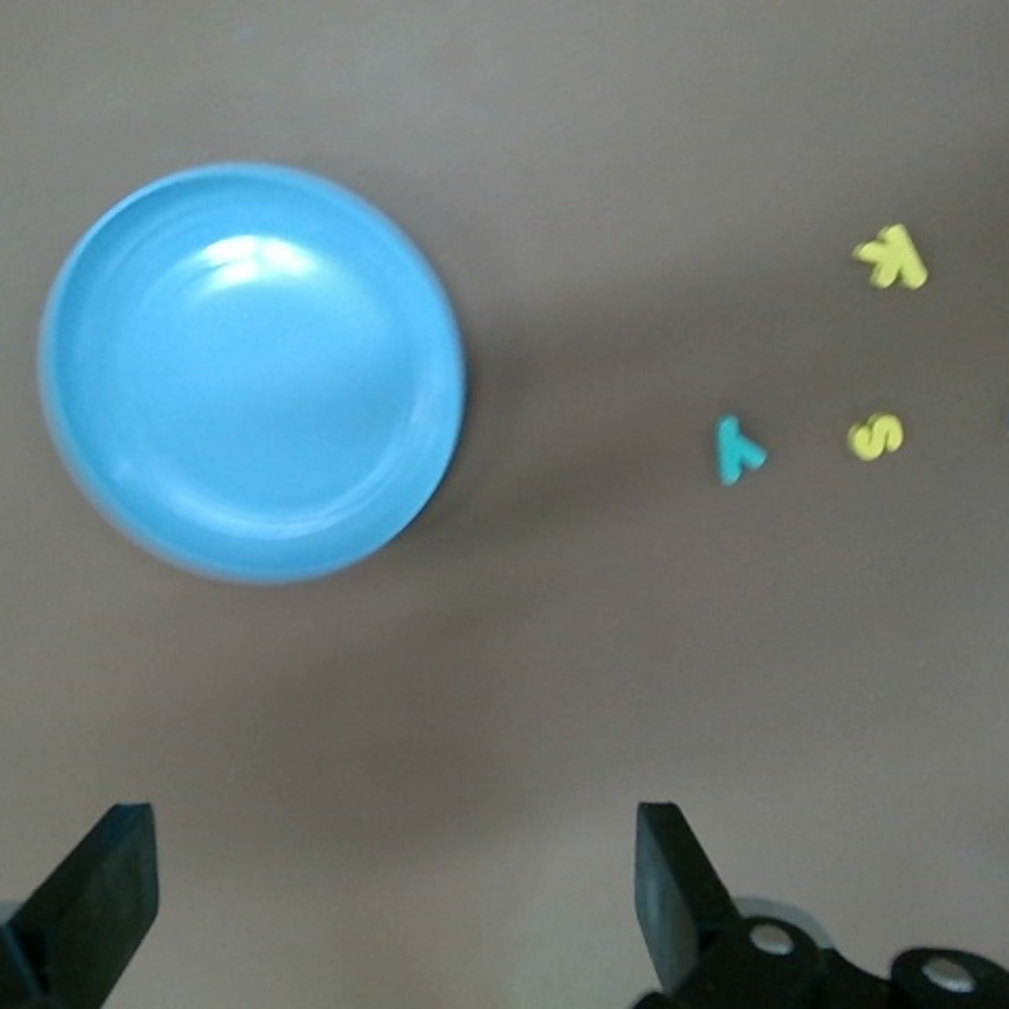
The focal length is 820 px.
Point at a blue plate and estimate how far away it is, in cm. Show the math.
Location: (255, 383)
Endpoints: (40, 373), (463, 373)
Span in the image = 463 - 40 = 423 px
Real span ~ 19.8 cm
Depth = focal length * real span / span in the image = 820 * 19.8 / 423 = 38.4 cm
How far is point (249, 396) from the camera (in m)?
0.405
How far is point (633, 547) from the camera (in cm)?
44.4
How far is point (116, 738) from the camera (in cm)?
47.5
